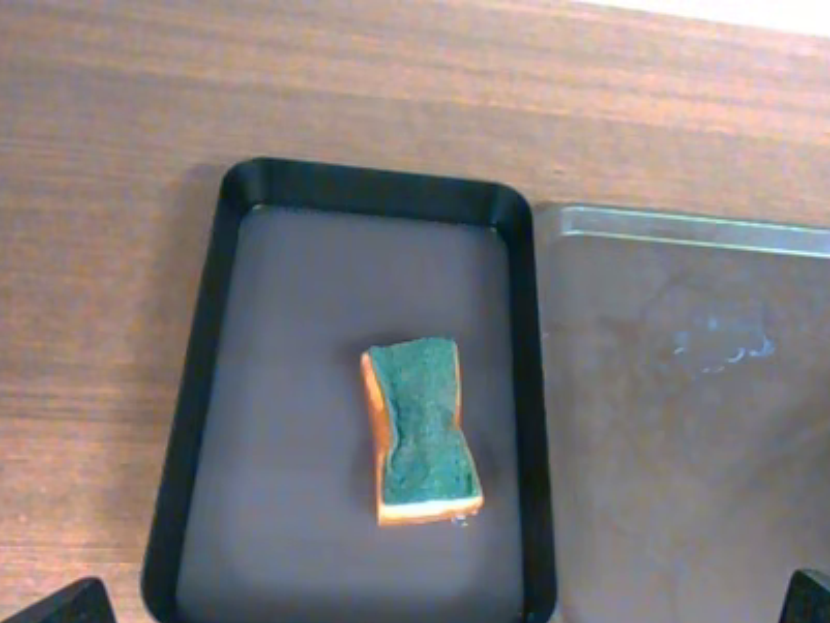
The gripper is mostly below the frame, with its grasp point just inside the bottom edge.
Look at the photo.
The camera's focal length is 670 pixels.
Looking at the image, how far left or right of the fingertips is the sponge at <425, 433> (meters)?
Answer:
Left 0.015 m.
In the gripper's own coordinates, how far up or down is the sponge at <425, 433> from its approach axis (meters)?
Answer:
Down 0.109 m.
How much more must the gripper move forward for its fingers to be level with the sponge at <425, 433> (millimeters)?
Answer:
229 mm.
